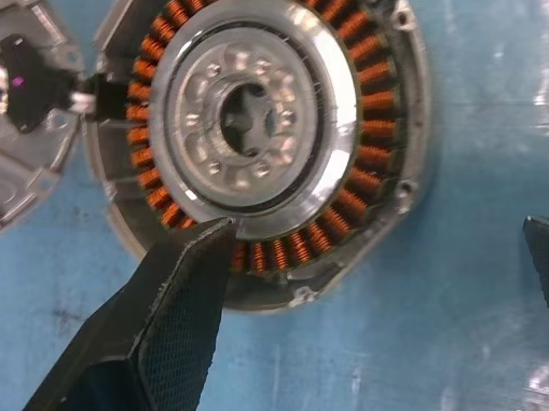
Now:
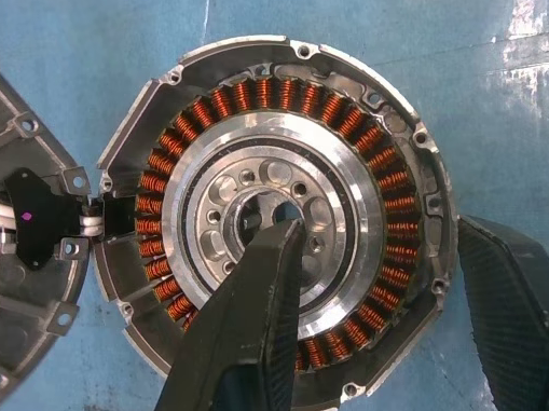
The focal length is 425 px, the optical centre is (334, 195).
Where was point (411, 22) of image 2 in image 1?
out of view
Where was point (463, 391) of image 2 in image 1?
[454, 317]
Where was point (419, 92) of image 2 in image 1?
out of view
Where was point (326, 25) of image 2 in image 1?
out of view
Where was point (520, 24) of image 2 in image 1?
out of view
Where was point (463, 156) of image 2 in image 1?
[489, 63]
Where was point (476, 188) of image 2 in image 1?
[498, 98]
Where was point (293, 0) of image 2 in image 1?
out of view
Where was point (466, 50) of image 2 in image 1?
out of view
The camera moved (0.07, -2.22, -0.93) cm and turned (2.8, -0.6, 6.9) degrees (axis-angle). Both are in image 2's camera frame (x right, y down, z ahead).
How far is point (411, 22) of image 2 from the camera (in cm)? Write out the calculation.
Match in image 1: out of view, so can't triangulate
Depth ≈ 11.9 cm
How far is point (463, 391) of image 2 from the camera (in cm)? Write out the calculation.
Match in image 1: (454, 317)
Lens distortion: small
Corrected for the turn = (454, 317) rotated by (-2.8, 0.6, -6.9) degrees = (476, 324)
Shift in y = 324 - 391 = -67 px
Pixels from centre = 324 - 195 = 129 px
Depth = (focal length · move down - pixels from centre · move ahead) / shift = (425 · (-2.22) - 129 · (-0.93)) / (-67) = (-943.5 - (-119.97)) / (-67) = -823.53 / (-67) = 12.3 cm
